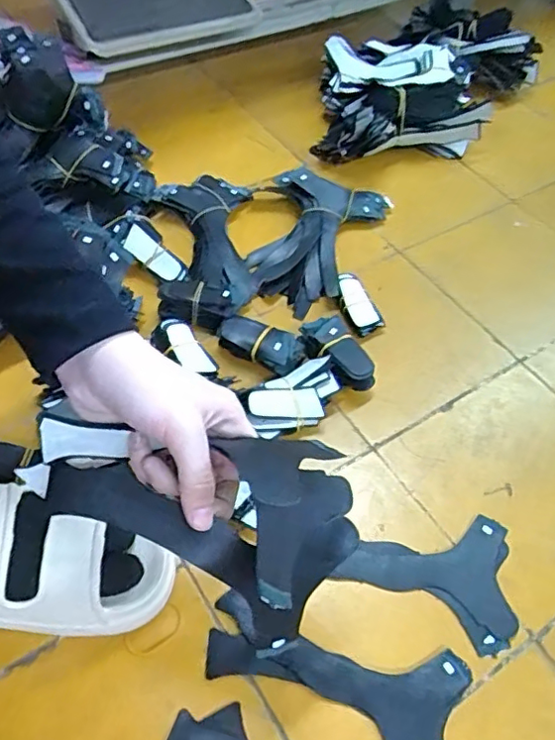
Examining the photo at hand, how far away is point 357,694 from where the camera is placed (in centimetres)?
41.5

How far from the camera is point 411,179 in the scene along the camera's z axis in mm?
760

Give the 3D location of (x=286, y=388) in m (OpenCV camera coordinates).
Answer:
(0.009, 0.018, 0.548)

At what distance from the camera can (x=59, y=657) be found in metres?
0.427

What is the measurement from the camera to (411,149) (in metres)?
0.782

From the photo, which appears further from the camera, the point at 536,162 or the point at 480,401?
the point at 536,162

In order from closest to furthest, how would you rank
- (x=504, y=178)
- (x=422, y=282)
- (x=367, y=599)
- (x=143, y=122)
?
(x=367, y=599)
(x=422, y=282)
(x=504, y=178)
(x=143, y=122)

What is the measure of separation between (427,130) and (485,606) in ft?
1.952

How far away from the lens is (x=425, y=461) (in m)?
0.535

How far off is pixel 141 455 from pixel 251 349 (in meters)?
0.262

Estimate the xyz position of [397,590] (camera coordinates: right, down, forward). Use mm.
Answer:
(98, 180, 464)

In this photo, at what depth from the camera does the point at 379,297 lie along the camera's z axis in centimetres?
65.0

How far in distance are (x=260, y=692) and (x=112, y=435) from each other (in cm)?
22.9

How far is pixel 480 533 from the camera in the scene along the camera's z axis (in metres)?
0.492

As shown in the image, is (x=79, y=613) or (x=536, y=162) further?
(x=536, y=162)

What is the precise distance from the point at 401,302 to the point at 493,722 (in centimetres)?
41.0

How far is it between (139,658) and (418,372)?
1.193 ft

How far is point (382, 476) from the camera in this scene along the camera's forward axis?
0.523m

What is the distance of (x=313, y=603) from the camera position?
0.452m

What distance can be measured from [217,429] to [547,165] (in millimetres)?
648

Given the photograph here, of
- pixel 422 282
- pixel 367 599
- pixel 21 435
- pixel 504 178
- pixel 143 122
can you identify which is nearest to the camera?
pixel 367 599

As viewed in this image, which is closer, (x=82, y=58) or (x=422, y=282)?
(x=422, y=282)

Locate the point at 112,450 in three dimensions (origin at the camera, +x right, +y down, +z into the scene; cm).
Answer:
(-9.8, 4.8, 34.3)
